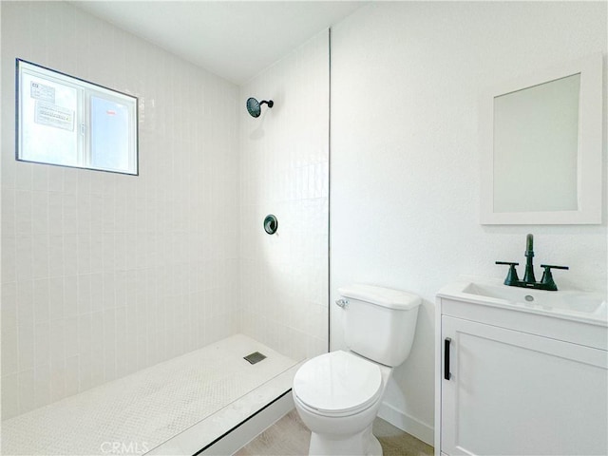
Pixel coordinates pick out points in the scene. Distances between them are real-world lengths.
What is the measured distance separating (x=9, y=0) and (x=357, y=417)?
8.75 feet

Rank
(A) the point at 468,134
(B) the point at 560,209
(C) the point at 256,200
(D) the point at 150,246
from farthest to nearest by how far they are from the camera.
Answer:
(C) the point at 256,200, (D) the point at 150,246, (A) the point at 468,134, (B) the point at 560,209

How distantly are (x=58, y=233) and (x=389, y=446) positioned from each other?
7.23 ft

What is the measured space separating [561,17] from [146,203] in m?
2.42

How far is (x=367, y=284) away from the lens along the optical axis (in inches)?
61.8

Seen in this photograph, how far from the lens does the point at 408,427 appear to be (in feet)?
4.66

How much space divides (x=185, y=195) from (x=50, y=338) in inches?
47.4

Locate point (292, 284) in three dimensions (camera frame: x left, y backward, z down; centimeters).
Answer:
(9, -202, 44)

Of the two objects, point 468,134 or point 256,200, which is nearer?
point 468,134

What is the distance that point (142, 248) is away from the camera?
1873mm

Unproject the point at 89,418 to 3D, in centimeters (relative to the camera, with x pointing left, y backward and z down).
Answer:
(118, -143, 105)

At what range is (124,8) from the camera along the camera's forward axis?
5.19 ft

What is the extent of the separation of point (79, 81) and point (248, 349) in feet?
7.29

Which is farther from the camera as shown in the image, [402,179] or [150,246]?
[150,246]

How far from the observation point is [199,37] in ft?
5.97

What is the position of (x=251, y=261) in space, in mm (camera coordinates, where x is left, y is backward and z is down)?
(479, -2354, 306)

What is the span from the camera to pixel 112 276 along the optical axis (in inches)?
68.7

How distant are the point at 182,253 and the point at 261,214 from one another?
708mm

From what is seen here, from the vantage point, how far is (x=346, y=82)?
1.68m

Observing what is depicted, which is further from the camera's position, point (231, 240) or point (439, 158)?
point (231, 240)

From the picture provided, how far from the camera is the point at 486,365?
3.00 ft

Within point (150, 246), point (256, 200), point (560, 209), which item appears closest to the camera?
point (560, 209)

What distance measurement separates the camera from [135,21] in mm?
1688
